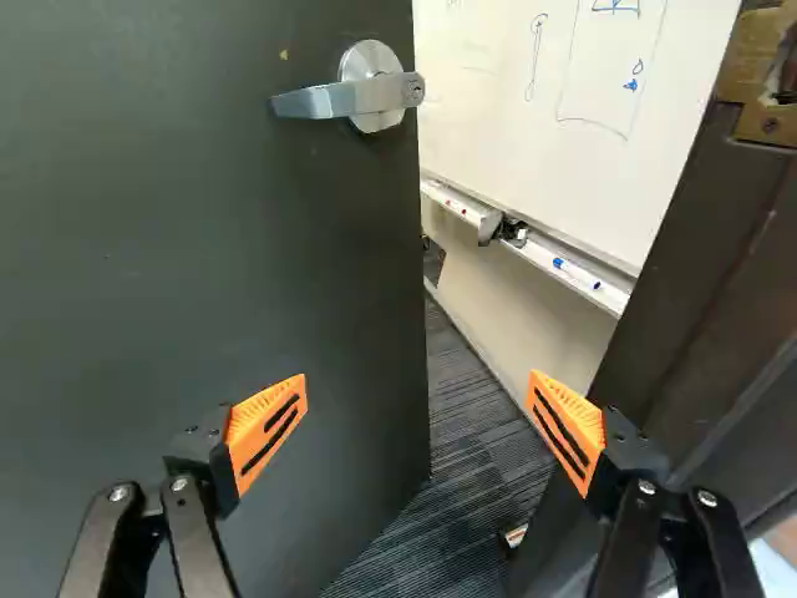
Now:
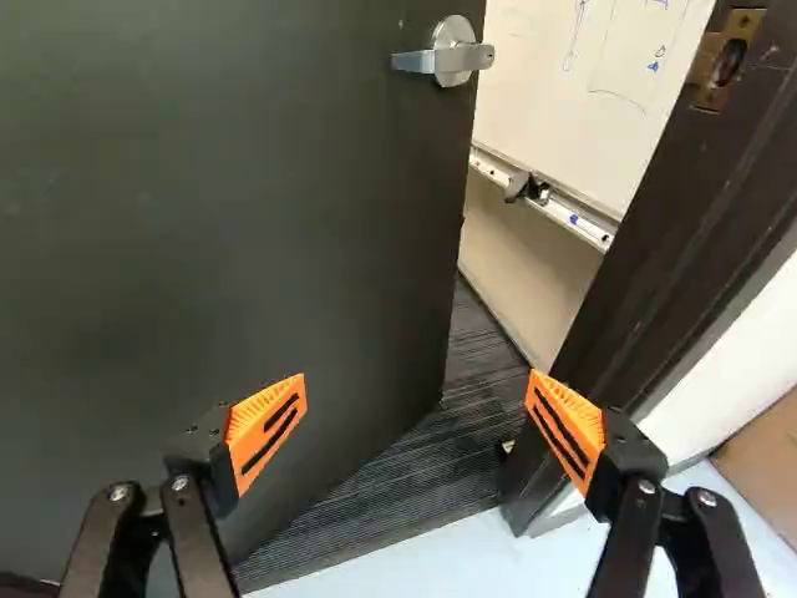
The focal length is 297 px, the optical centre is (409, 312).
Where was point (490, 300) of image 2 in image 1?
[478, 344]
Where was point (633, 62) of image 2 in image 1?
[606, 83]
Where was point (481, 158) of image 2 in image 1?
[452, 196]
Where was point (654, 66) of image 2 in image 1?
[632, 85]
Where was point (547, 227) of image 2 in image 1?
[528, 270]
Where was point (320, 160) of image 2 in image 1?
[182, 245]
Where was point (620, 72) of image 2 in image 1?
[592, 98]
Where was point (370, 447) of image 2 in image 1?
[343, 553]
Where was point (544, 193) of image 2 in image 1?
[521, 233]
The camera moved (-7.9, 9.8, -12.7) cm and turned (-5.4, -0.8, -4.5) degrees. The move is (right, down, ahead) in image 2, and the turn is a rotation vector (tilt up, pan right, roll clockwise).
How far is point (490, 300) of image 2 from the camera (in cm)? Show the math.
Same point in image 1: (478, 344)
Lens distortion: small
With the camera's turn undone = (478, 344) rotated by (5.4, 0.8, 4.5) degrees = (480, 321)
Disparity in y = 321 - 300 = 21 px
Pixels from centre = 321 - 312 = 9 px
Depth = (focal length * move down - pixels from centre * move ahead) / disparity = (297 * 9.8 - 9 * (-12.7)) / 21 = (2910.6 - (-114.3)) / 21 = 3024.9 / 21 = 144.0 cm
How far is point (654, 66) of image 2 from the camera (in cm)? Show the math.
Same point in image 1: (632, 85)
Lens distortion: too large to triangulate
Depth: about 54.6 cm
